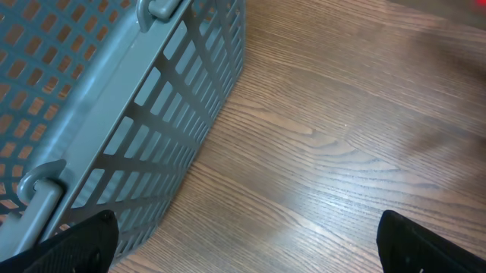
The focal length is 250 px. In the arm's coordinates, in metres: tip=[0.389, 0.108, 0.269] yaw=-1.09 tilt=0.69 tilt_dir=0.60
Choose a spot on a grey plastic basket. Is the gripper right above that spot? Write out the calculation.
Grey plastic basket: pixel (118, 74)
Where the gripper would land: (260, 203)
Gap right in the image ≈ -0.067 m
Gap up in the image ≈ 0.072 m
Image right, in the arm's axes = (cos(yaw), sin(yaw)) = (cos(-1.09), sin(-1.09)) = (0.462, -0.887)
Image up, in the arm's axes = (-sin(yaw), cos(yaw)) = (0.887, 0.462)
Move = gap right * image right + gap up * image up = -0.067 * (0.462, -0.887) + 0.072 * (0.887, 0.462) = (0.033, 0.093) m
New position = tip + move = (0.389, 0.108) + (0.033, 0.093) = (0.422, 0.201) m
Length of the move = sqrt(0.033^2 + 0.093^2) = 0.099 m
Lined up (within 0.02 m)? 0.099 >= 0.02, so no
